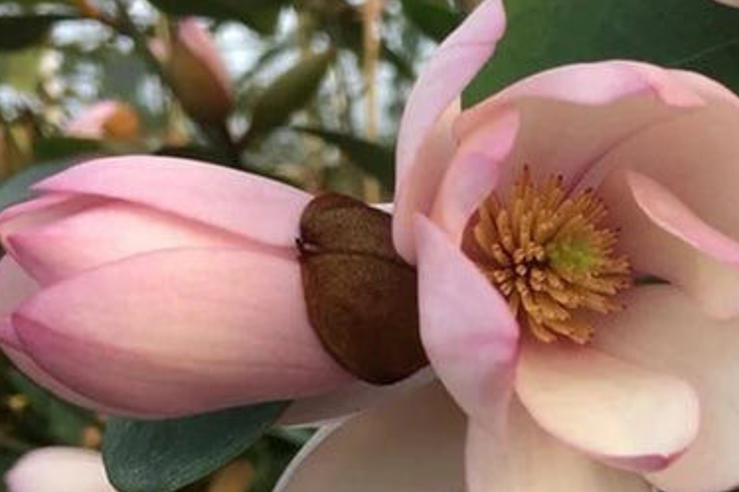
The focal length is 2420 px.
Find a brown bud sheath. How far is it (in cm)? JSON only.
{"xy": [360, 289], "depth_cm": 27.7}
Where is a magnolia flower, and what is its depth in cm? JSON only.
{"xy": [570, 360], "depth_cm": 30.0}
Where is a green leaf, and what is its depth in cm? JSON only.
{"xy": [647, 28], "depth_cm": 34.4}
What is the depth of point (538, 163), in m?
0.295
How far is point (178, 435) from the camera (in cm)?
31.2
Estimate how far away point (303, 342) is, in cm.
27.8
